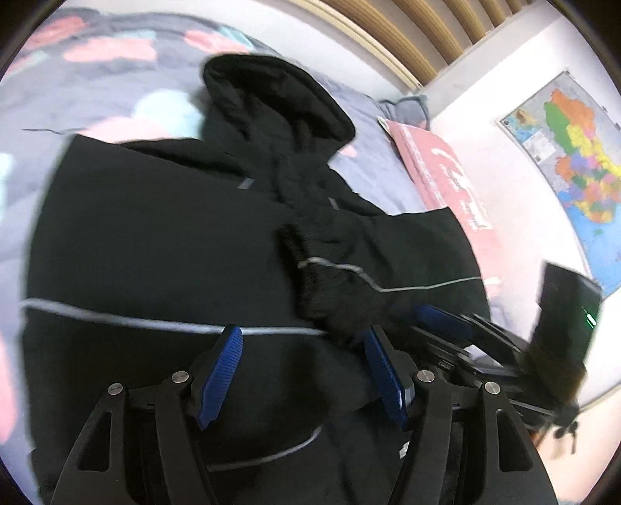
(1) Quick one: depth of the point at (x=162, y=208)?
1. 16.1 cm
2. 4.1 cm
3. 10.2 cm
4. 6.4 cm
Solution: 1
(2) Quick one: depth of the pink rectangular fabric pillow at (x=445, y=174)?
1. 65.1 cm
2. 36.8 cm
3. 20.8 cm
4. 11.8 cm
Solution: 1
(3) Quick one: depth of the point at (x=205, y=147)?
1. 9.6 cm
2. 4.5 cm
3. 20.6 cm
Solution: 3
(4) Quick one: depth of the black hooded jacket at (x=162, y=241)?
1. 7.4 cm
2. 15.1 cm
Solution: 2
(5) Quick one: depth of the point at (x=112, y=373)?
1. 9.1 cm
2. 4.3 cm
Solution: 1
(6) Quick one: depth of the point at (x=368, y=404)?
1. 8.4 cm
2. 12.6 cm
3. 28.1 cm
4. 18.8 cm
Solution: 4
